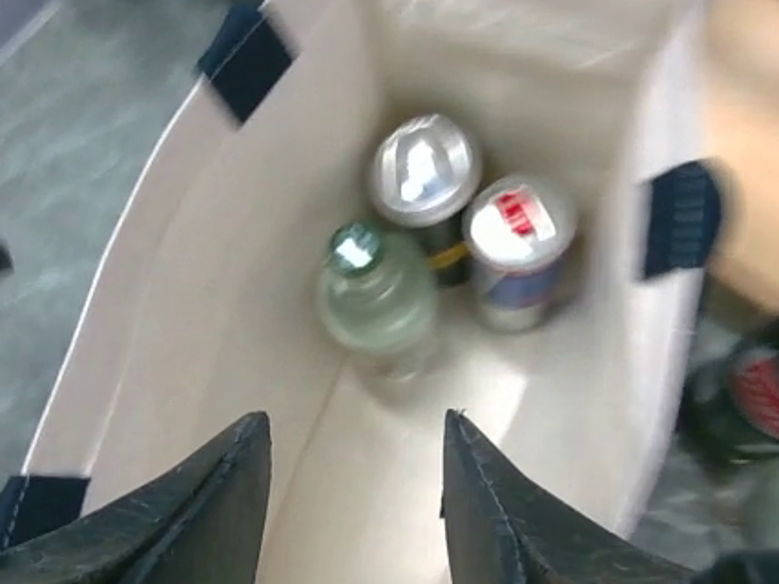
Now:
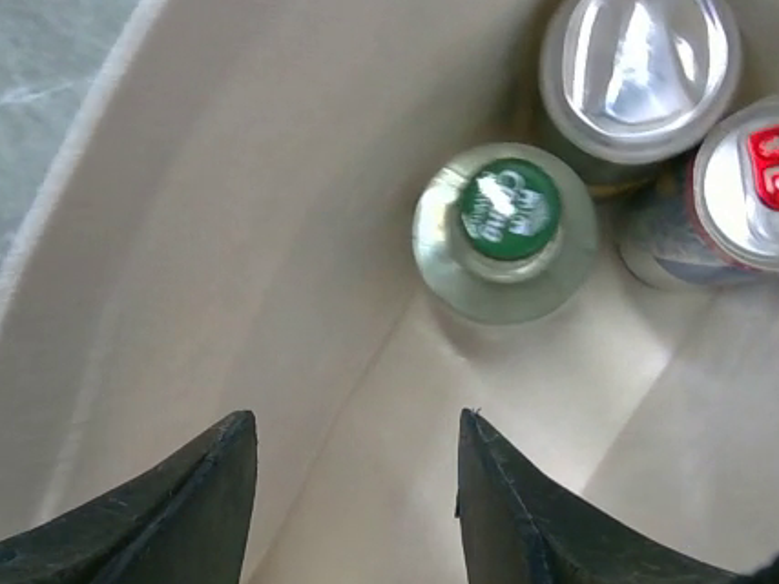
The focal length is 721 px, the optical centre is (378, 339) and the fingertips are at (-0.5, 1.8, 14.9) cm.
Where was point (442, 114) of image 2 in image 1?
[321, 223]
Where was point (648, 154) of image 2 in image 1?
[438, 216]
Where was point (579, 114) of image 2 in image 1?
[396, 203]
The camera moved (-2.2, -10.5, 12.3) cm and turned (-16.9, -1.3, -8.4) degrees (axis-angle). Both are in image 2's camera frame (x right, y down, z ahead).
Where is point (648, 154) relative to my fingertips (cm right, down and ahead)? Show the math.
Same point in image 1: (438, 216)
Lens distortion: small
Corrected for the turn = (438, 216) rotated by (16.9, 1.3, 8.4) degrees = (497, -9)
Disparity in y = -9 - 154 = -163 px
Pixels from centre = -9 - 339 = -348 px
Depth = (focal length * move down - pixels from centre * move ahead) / disparity = (721 * (-10.5) - (-348) * 12.3) / (-163) = (-7570.5 - (-4280.4)) / (-163) = -3290.1 / (-163) = 20.2 cm
Right of the camera = (x - centre x) * depth / focal length = (648 - 378) * 20.2 / 721 = 7.6 cm
Down from the camera = (y - centre y) * depth / focal length = (154 - 339) * 20.2 / 721 = -5.2 cm
Offset = (right, down, depth) - fingertips = (7.6, -5.2, 20.2) - (-0.5, 1.8, 14.9) = (8.1, -7.0, 5.3) cm
Between the fingers? no
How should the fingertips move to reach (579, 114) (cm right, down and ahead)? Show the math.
Same point in image 1: (396, 203)
Lens distortion: small
Corrected for the turn = (396, 203) rotated by (16.9, 1.3, 8.4) degrees = (454, -31)
Disparity in y = -31 - 114 = -145 px
Pixels from centre = -31 - 339 = -370 px
Depth = (focal length * move down - pixels from centre * move ahead) / disparity = (721 * (-10.5) - (-370) * 12.3) / (-145) = (-7570.5 - (-4551)) / (-145) = -3019.5 / (-145) = 20.8 cm
Right of the camera = (x - centre x) * depth / focal length = (579 - 378) * 20.8 / 721 = 5.8 cm
Down from the camera = (y - centre y) * depth / focal length = (114 - 339) * 20.8 / 721 = -6.5 cm
Offset = (right, down, depth) - fingertips = (5.8, -6.5, 20.8) - (-0.5, 1.8, 14.9) = (6.3, -8.3, 5.9) cm
Between the fingers? no
